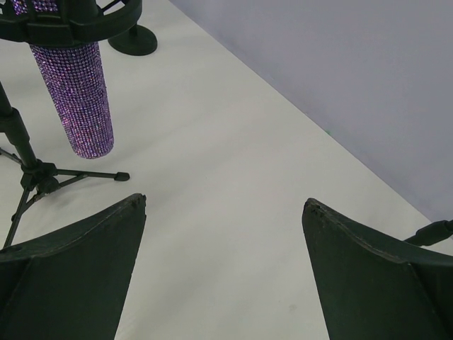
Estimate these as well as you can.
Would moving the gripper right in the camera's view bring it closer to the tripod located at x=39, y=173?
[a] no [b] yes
a
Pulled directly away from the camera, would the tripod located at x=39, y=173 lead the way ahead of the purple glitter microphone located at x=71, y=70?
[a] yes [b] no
a
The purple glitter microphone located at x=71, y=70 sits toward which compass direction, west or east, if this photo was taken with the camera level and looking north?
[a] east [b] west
b
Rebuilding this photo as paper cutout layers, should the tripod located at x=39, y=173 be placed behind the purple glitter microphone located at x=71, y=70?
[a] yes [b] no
a
